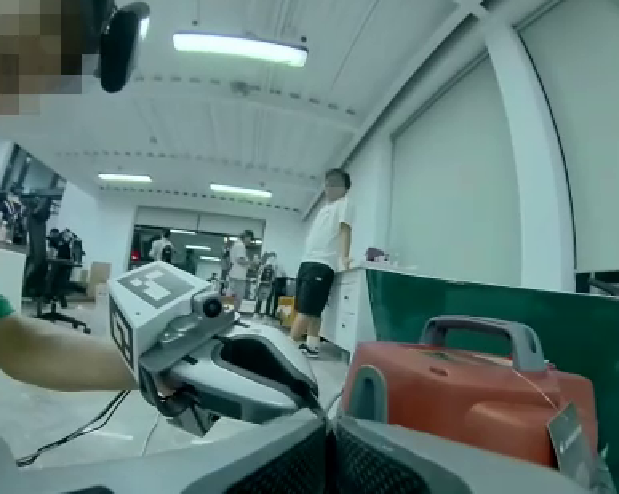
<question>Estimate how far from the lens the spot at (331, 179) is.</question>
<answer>7 ft</answer>
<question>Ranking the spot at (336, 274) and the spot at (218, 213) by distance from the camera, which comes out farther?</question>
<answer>the spot at (218, 213)</answer>
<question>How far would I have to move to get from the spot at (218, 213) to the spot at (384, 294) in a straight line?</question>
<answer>16 ft</answer>
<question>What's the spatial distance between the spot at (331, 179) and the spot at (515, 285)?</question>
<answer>5 ft</answer>
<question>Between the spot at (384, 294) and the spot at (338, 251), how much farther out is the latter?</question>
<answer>4 ft</answer>
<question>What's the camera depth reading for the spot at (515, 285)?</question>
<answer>3 ft</answer>
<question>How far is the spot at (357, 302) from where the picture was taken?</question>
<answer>5 ft</answer>
